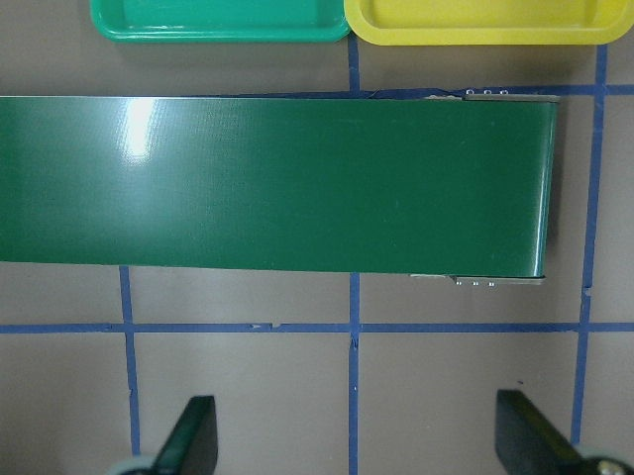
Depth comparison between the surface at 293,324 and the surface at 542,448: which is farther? The surface at 293,324.
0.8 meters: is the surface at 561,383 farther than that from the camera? No.
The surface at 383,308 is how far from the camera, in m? ~0.489 meters.
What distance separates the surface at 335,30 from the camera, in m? ~0.426 meters.
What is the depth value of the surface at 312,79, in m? ~0.457 meters.
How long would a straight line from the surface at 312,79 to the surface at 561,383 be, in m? ~0.413 meters.
